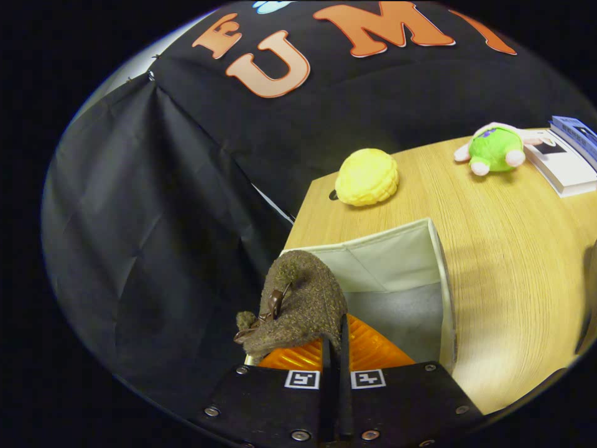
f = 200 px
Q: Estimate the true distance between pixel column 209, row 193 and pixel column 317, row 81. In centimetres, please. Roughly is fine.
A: Around 67 cm.
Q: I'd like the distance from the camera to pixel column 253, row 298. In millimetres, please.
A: I'd estimate 870 mm.
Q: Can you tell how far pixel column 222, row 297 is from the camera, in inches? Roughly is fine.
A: 30 in from the camera.
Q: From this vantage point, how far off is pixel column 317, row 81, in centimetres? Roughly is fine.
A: It's about 51 cm away.
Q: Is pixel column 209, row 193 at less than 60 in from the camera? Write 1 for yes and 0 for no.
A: 1
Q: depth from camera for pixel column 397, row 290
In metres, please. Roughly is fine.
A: About 0.26 m.
